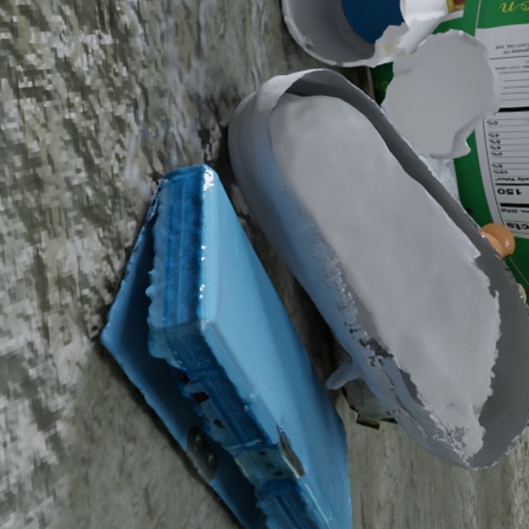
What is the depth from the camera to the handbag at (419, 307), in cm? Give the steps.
Edge pixels: (312, 166), (482, 429)
Physical size across the line of sight ~ 19.0 cm
Size in the image = sqrt((482 - 312)**2 + (429 - 166)**2) = 313 px
Focal length ~ 1110 px
Distance from the camera = focal length * physical size / size in the image = 1110 * 19.0 / 313 = 67.4 cm
